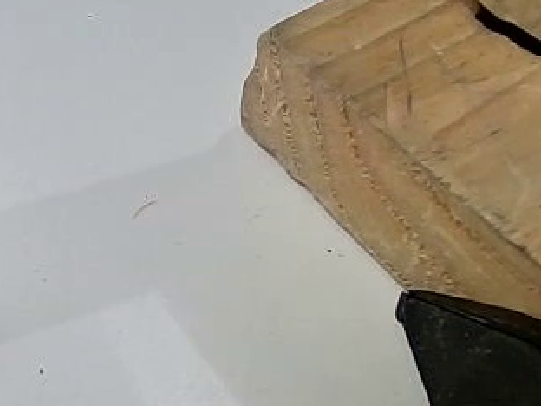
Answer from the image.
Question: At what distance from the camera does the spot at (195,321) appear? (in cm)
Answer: 10.5 cm

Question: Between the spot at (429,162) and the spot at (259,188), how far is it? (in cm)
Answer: 3.9 cm

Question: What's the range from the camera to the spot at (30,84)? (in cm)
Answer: 13.3 cm

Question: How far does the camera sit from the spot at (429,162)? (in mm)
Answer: 98 mm

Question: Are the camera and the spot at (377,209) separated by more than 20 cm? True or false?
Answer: False

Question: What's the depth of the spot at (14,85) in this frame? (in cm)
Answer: 13.2 cm

